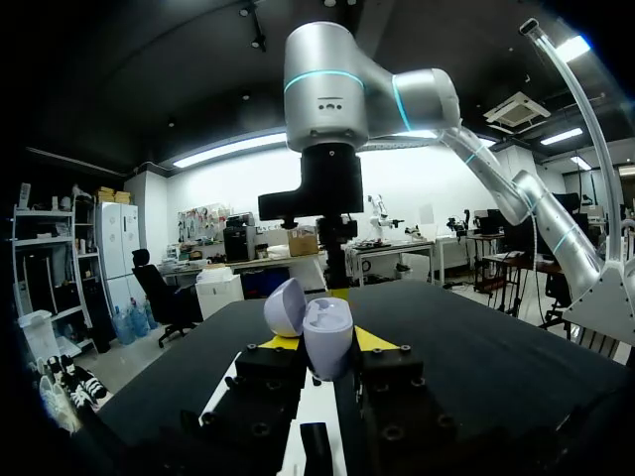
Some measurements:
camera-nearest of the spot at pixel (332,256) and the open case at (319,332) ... The open case at (319,332)
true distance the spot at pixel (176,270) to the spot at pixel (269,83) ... 9.8 feet
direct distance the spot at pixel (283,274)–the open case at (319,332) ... 9.1 feet
